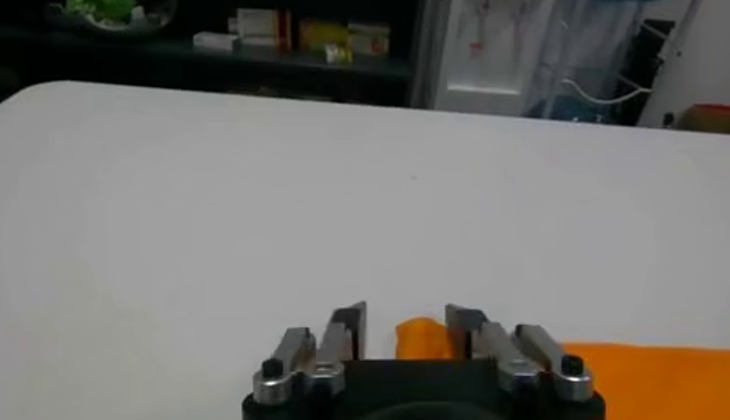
Input: Does the camera see pixel (138,44) at a greater distance than pixel (137,321)? (Y/N)
Output: Y
Input: How far is the shirt seen at (420,336) from where the picture was taken?
Output: 24.0 centimetres
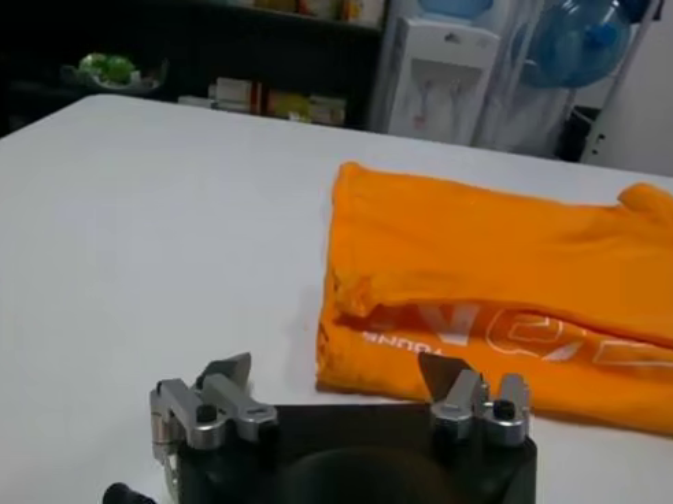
Input: Does the camera see pixel (51,266) at a greater distance than pixel (598,447)? (Y/N)
Output: Y
Input: How far is the lettering seen at (514,336) from where the picture was taken?
Output: 28.4 centimetres
